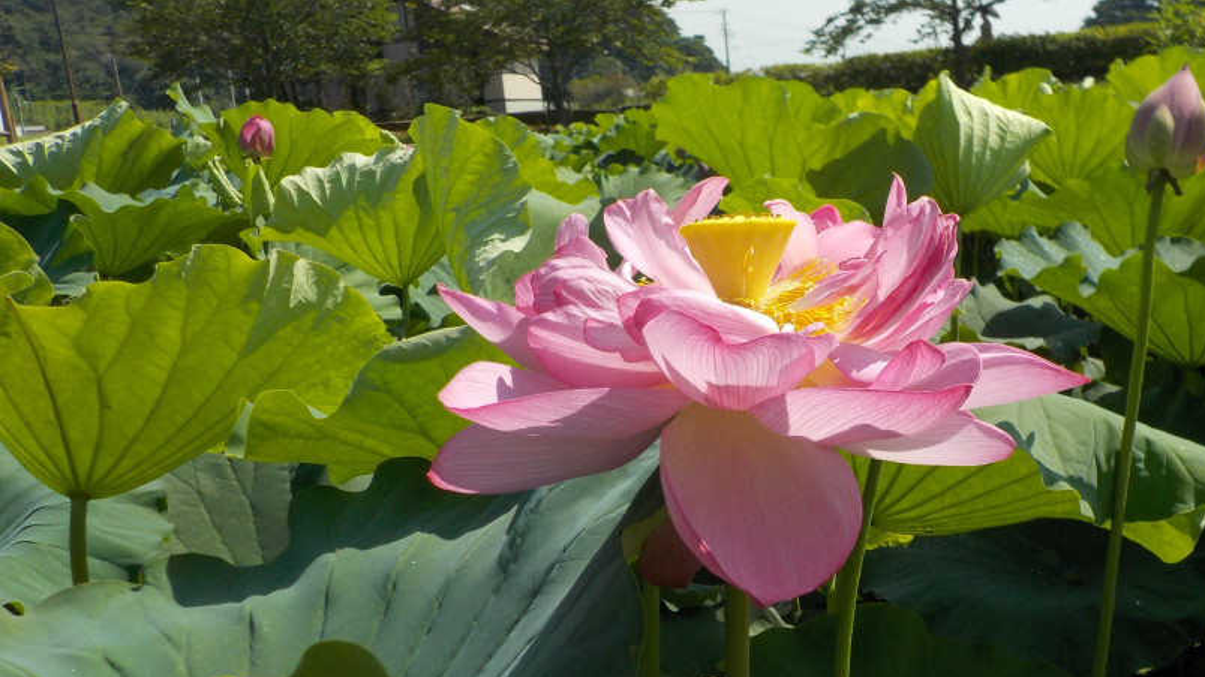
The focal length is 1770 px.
[request] How much extra depth does the flower stem at 1120,489 have over the pink lotus flower at 738,372?
Options: 0.295 m | 0.514 m
[reply] 0.295 m
[request] How much extra depth does the surface at 994,499 have over the surface at 54,375?
Options: 0.047 m | 0.119 m | 0.075 m | 0.188 m
[reply] 0.119 m
[request] How much extra depth does the surface at 505,196 have over the surface at 607,641?
Options: 0.528 m | 1.000 m
[reply] 0.528 m
[request] Based on this photo, what's the distance between the flower stem at 1120,489 and the pink lotus flower at 738,372?
Options: 0.111 m | 0.351 m | 0.198 m | 0.625 m
[reply] 0.351 m
[request] Distance from camera to the pink petal at 580,415: does it exceed 0.46 m?
Options: Yes | No
[reply] Yes
[request] Based on this photo, what's the distance between the surface at 505,196 and the pink petal at 580,415?
Options: 0.150 m | 0.075 m | 0.301 m | 0.603 m
[reply] 0.603 m
[request] Distance between the surface at 607,641 and the surface at 994,499 please
Options: 0.298 m | 0.157 m
[reply] 0.298 m
